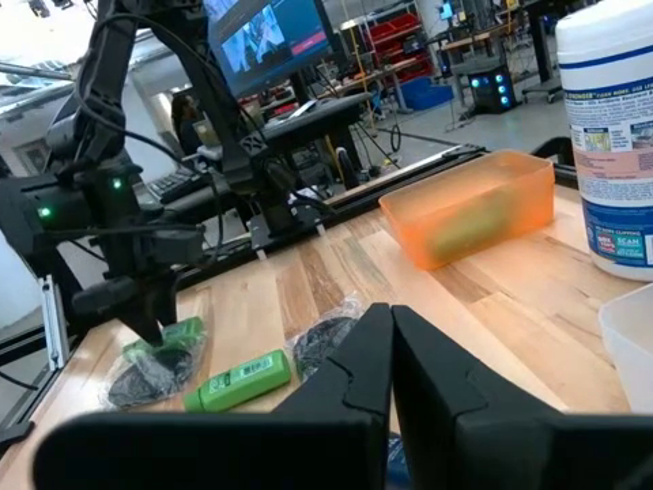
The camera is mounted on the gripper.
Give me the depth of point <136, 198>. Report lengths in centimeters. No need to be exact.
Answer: 52 centimeters.
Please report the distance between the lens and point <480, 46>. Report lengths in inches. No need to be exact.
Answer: 167 inches.
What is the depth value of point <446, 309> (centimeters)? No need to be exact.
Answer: 42 centimeters.
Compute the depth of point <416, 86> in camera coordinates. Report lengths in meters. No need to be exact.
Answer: 4.80 meters.
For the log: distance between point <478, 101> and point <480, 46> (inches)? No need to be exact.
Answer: 23 inches.
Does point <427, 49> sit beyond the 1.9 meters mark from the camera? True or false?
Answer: True.
